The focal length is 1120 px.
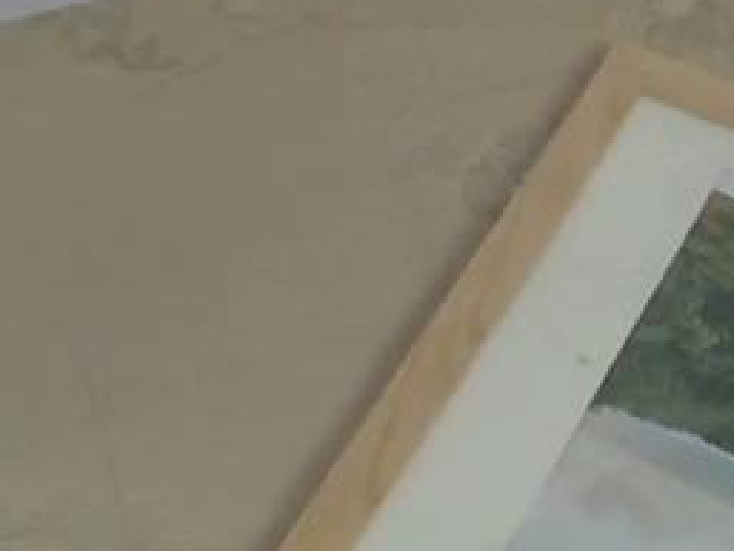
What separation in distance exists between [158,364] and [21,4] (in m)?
0.22

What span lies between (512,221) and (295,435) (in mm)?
133

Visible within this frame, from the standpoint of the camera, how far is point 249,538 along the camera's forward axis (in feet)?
1.35

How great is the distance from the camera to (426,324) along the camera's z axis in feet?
1.51

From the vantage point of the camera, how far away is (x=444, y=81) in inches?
20.94

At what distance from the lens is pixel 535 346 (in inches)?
17.87

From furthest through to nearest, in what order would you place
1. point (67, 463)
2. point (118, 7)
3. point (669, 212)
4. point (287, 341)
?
point (118, 7)
point (669, 212)
point (287, 341)
point (67, 463)

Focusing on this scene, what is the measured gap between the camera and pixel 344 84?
0.53 m

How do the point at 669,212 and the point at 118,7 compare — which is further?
the point at 118,7

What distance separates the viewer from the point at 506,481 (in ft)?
1.39

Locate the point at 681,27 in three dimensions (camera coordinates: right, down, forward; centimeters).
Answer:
(14.5, -11.7, 54.9)

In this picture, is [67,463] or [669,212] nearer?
[67,463]

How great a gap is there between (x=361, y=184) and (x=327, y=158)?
0.84 inches

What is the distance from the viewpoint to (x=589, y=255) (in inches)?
18.85

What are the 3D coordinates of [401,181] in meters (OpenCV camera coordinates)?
(0.014, -0.041, 0.500)

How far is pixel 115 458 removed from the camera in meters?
0.43

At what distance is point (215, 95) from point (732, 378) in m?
0.26

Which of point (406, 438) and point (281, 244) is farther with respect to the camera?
point (281, 244)

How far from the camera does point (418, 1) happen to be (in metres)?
0.56

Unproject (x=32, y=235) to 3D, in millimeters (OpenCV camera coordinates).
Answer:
(-149, -18, 483)

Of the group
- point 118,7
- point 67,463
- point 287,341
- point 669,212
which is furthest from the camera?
point 118,7

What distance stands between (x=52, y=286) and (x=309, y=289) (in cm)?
11.1

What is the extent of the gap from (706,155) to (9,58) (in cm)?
33.0
